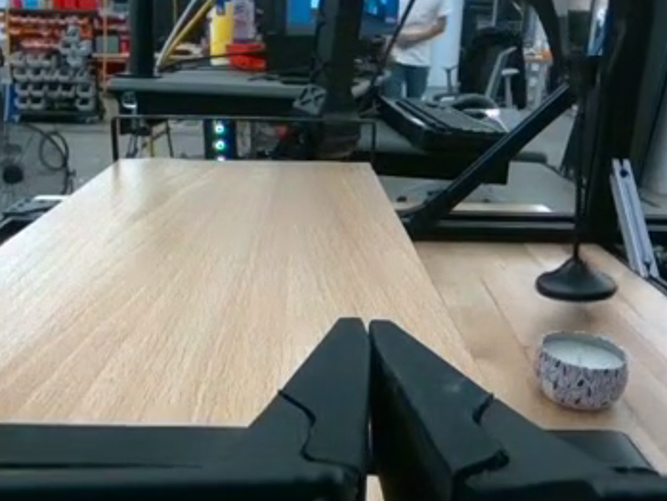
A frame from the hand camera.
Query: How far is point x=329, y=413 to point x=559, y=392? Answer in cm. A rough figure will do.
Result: 46
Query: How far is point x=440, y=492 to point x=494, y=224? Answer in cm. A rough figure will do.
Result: 77
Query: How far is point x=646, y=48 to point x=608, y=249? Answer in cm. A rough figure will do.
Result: 25
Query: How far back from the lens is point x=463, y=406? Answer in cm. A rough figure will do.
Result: 7
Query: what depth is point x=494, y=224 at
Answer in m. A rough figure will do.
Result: 0.81
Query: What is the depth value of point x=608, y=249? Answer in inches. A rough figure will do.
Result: 32
